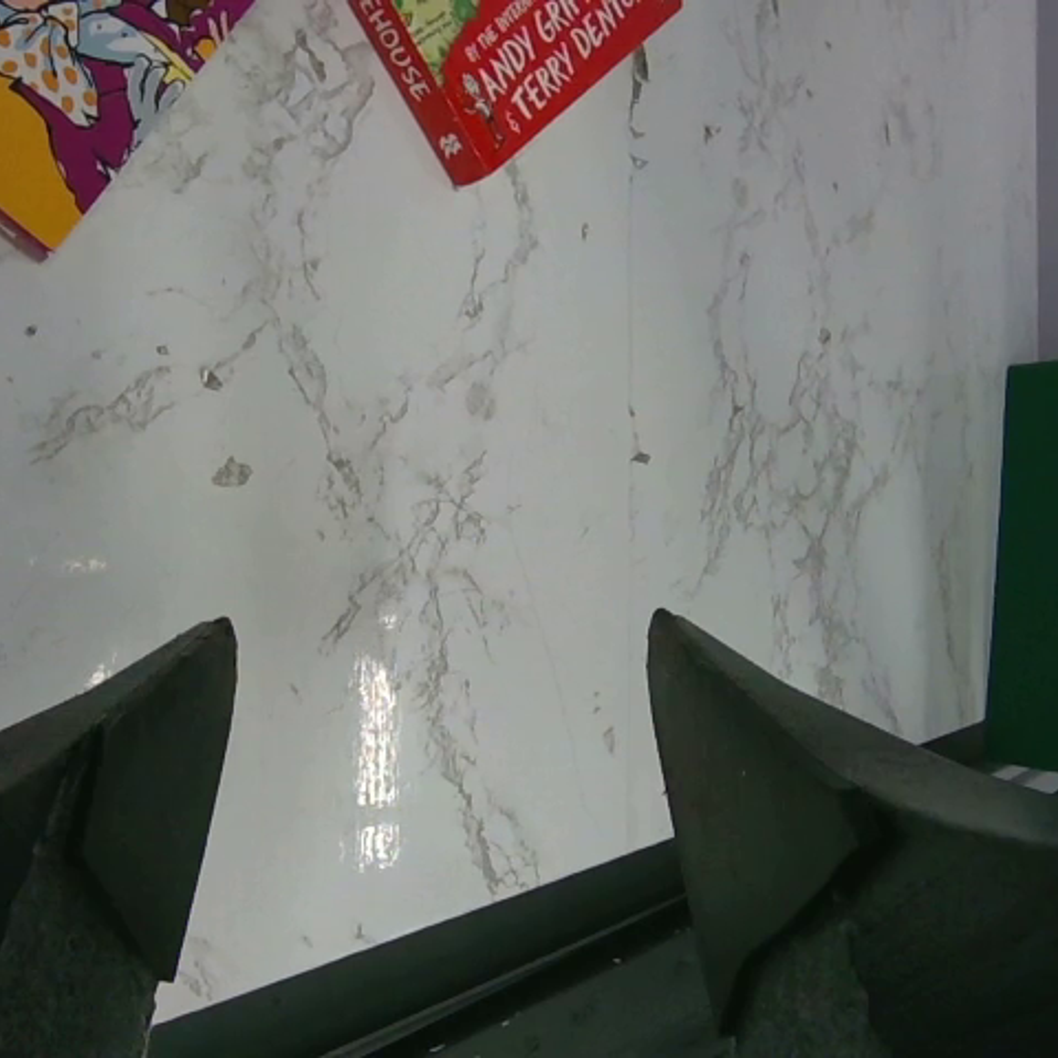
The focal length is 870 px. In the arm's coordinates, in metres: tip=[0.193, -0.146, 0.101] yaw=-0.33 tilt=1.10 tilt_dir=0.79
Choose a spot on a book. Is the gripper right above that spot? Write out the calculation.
Book: pixel (23, 100)
Going straight down, the gripper lands at: (203, 619)
Offset right in the picture ≈ -0.052 m
Offset up in the picture ≈ 0.111 m
Picture right, in the arm's axes = (cos(yaw), sin(yaw)) = (cos(-0.33), sin(-0.33)) = (0.946, -0.324)
Picture up, in the arm's axes = (-sin(yaw), cos(yaw)) = (0.324, 0.946)
Move = offset right * picture right + offset up * picture up = -0.052 * (0.946, -0.324) + 0.111 * (0.324, 0.946) = (-0.013, 0.122) m
New position = tip + move = (0.193, -0.146) + (-0.013, 0.122) = (0.180, -0.024) m
Distance to move = sqrt((-0.013)^2 + 0.122^2) = 0.123 m
Lined up (within 0.02 m)? 0.123 >= 0.02, so no
